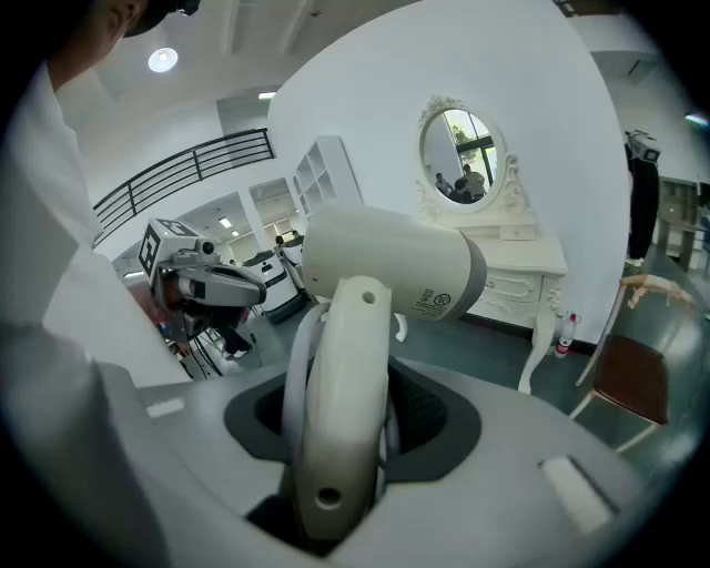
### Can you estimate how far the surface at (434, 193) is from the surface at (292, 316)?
270 cm or so.

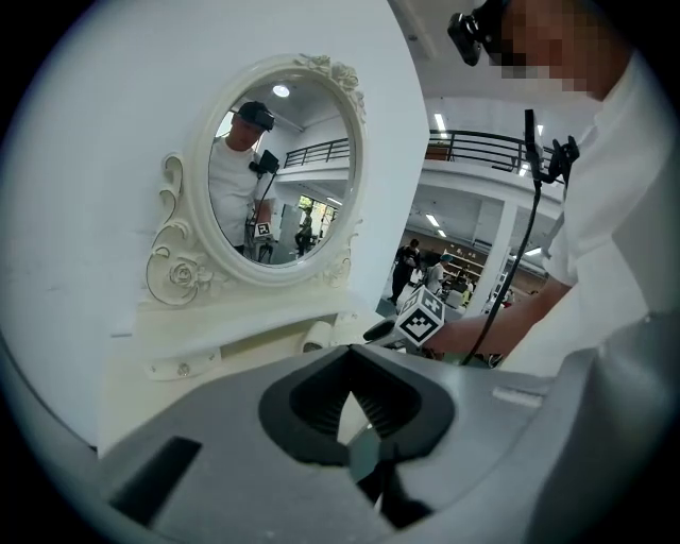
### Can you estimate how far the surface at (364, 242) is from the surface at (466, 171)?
272 cm or so.

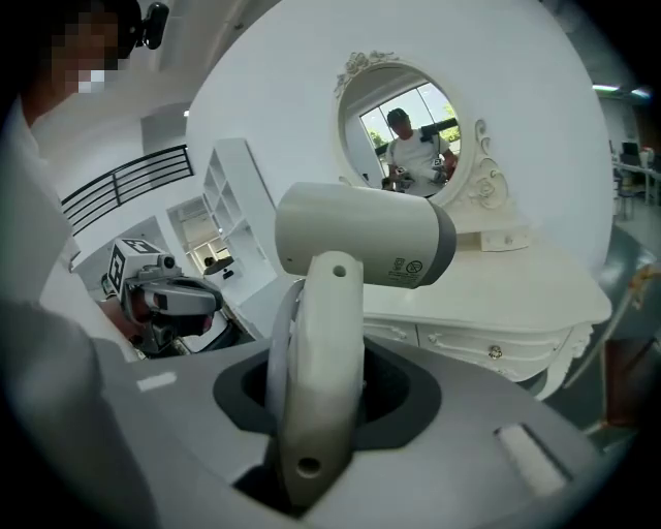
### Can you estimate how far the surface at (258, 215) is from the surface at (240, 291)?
66 cm or so.

